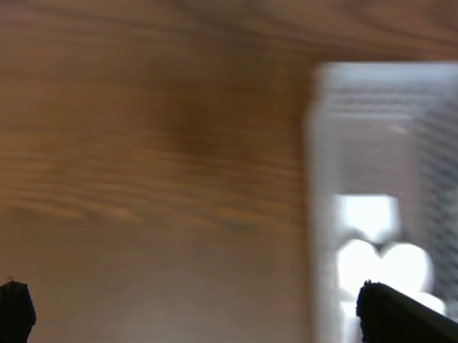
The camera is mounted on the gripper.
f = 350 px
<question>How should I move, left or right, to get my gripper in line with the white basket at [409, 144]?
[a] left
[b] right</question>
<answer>[b] right</answer>
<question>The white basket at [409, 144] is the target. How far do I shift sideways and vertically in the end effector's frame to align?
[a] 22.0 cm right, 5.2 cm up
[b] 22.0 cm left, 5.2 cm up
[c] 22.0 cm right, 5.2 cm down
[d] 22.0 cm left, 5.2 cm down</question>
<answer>[c] 22.0 cm right, 5.2 cm down</answer>
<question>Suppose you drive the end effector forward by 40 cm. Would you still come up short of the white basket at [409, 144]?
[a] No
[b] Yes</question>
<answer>[a] No</answer>
